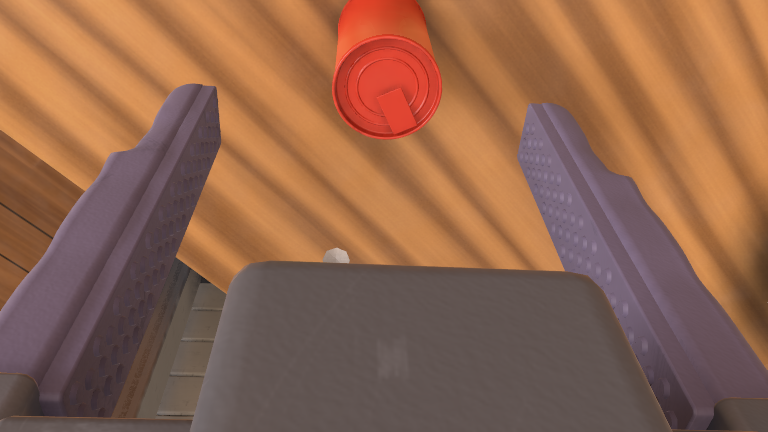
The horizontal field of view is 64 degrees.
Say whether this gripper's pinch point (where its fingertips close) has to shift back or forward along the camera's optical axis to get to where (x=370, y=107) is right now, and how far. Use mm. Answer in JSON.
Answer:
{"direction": "forward", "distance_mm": 166}

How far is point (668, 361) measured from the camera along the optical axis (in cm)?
9.0

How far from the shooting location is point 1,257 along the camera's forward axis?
146.8cm

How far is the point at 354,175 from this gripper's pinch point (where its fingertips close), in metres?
0.302

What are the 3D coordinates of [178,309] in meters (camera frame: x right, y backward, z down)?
(-0.343, -1.038, 0.156)

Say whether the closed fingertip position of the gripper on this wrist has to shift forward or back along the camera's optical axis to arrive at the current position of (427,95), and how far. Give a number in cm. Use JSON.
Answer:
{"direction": "forward", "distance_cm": 16.3}

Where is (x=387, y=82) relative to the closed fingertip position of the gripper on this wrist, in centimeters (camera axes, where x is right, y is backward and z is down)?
(0.5, -15.9, -4.5)

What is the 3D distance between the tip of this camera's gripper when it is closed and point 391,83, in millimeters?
165

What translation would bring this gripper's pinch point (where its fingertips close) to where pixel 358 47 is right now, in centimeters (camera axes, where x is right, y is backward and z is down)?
(-1.0, -14.4, -5.9)

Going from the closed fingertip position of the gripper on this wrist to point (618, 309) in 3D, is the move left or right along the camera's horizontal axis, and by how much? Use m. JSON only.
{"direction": "right", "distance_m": 0.042}

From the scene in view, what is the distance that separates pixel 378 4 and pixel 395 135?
0.262 feet

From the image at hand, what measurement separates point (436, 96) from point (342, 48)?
2.22 inches

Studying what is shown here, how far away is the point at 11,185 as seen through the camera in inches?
53.51

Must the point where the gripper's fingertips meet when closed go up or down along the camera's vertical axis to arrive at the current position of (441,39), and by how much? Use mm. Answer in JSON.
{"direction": "up", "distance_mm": 92}

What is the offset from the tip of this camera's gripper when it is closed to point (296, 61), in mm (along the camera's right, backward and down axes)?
(-56, -250, -79)

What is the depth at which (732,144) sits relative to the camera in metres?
0.462

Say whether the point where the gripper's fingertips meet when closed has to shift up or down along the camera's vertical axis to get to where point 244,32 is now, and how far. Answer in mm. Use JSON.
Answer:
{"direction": "up", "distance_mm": 95}

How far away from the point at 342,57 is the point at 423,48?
0.135 feet

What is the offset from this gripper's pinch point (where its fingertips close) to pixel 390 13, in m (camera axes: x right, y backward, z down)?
(0.007, -0.176, -0.087)

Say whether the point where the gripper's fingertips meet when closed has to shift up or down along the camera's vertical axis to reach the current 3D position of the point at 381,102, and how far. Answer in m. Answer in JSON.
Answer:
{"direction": "up", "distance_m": 0.035}
